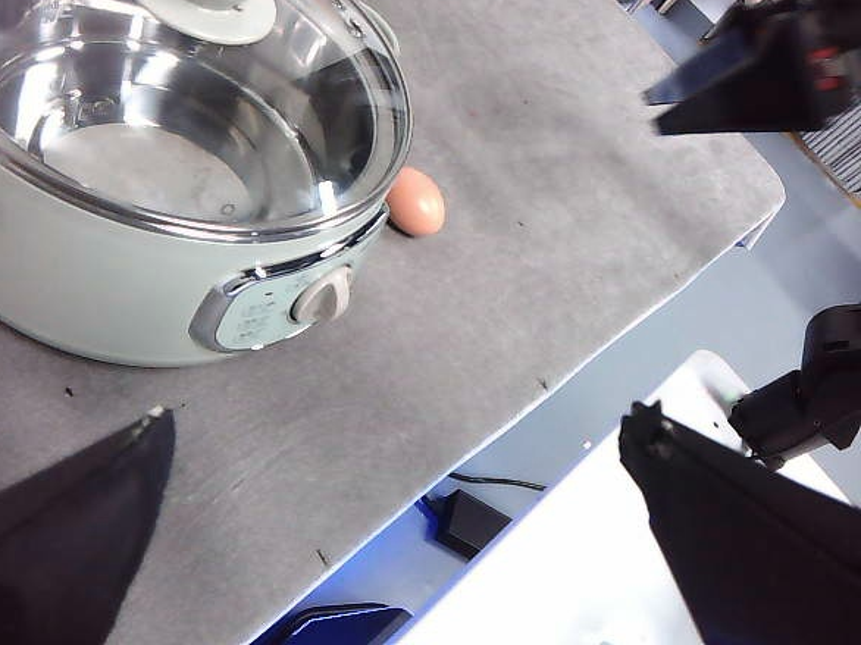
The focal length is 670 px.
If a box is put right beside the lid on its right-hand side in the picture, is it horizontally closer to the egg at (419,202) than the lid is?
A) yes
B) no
A)
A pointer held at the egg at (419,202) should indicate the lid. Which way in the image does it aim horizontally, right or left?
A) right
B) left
B)
